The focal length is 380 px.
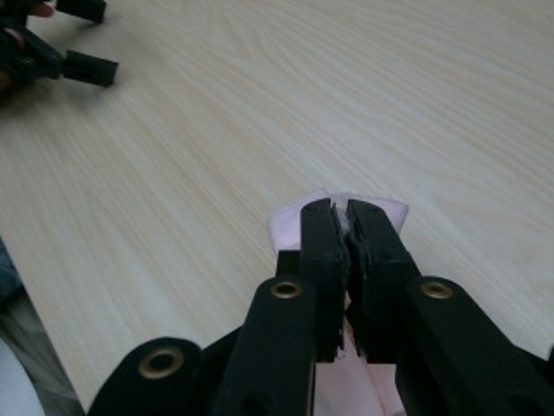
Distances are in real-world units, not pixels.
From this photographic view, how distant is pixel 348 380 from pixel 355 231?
143 millimetres

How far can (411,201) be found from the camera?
0.790 ft

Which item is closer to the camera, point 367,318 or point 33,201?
point 367,318

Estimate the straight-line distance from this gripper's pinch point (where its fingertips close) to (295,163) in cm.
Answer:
16.5

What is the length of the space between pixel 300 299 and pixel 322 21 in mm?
321

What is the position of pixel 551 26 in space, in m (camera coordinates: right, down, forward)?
(0.217, -0.143, 0.279)

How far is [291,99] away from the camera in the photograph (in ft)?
0.977

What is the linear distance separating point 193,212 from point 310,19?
8.00 inches

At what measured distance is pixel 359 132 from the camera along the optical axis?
0.272 metres

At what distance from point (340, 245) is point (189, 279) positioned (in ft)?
0.586

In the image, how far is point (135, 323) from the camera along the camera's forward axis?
0.798ft

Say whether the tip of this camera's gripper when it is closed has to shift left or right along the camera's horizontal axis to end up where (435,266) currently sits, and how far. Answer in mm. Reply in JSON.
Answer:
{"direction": "right", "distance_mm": 78}

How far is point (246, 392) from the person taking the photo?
0.049m

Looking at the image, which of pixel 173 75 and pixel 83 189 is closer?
pixel 83 189

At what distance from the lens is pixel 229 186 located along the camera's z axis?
0.274 metres

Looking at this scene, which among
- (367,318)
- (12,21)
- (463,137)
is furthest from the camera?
(12,21)

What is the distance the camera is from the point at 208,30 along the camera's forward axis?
35.5 centimetres

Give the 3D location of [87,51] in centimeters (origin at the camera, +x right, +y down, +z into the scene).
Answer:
(-18.2, -15.1, 37.5)

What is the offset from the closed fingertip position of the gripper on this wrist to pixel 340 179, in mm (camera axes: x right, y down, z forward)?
(27, -26, 147)

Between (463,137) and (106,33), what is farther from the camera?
(106,33)

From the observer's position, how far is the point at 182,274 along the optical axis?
0.251 m

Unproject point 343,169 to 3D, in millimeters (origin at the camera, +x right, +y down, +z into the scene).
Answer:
(47, -27, 262)

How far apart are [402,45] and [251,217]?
18.8cm

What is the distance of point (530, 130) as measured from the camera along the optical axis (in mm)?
245

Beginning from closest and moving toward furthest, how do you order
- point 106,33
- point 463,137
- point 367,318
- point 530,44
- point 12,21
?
point 367,318
point 463,137
point 530,44
point 12,21
point 106,33

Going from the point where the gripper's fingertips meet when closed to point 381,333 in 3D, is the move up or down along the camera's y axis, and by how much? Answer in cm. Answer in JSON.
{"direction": "down", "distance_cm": 2.0}

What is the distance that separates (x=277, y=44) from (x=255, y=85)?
49mm
